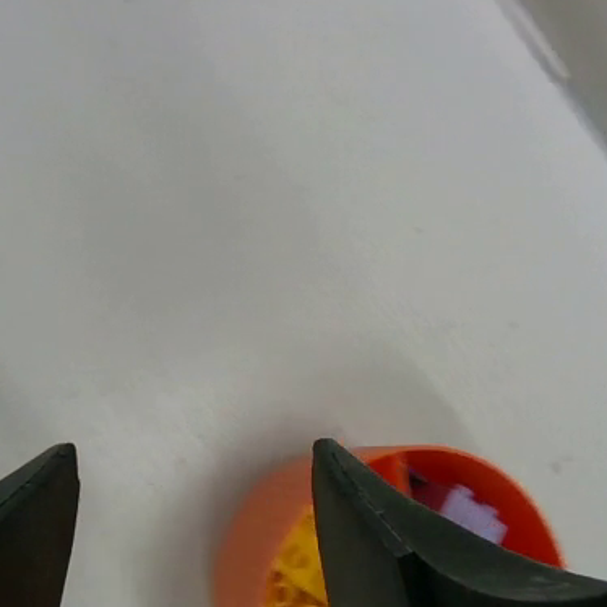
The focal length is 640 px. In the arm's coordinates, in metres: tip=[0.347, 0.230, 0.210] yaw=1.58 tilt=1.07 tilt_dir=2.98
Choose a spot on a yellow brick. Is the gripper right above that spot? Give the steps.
Yellow brick: pixel (299, 578)
Spot straight below the gripper: (103, 471)
Gap right in the image ~ 0.070 m
Gap up in the image ~ -0.044 m
Image right, in the arm's axes = (cos(yaw), sin(yaw)) = (cos(1.58), sin(1.58)) = (-0.009, 1.000)
Image up, in the arm's axes = (-sin(yaw), cos(yaw)) = (-1.000, -0.009)
Move = gap right * image right + gap up * image up = 0.070 * (-0.009, 1.000) + (-0.044) * (-1.000, -0.009) = (0.043, 0.070) m
Target = tip + move = (0.347, 0.230) + (0.043, 0.070) = (0.390, 0.300) m
Length of the move = sqrt(0.043**2 + 0.070**2) = 0.082 m
Lined up (within 0.02 m)? 0.082 >= 0.02, so no
